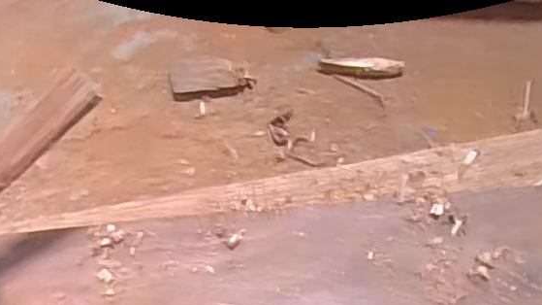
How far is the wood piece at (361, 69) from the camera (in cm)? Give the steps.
Edges: (317, 67), (404, 67)
Real span ≈ 8.2 cm
Span in the image = 404 - 317 = 87 px
Focal length ≈ 620 px
Depth = focal length · real span / span in the image = 620 · 8.2 / 87 = 58.4 cm
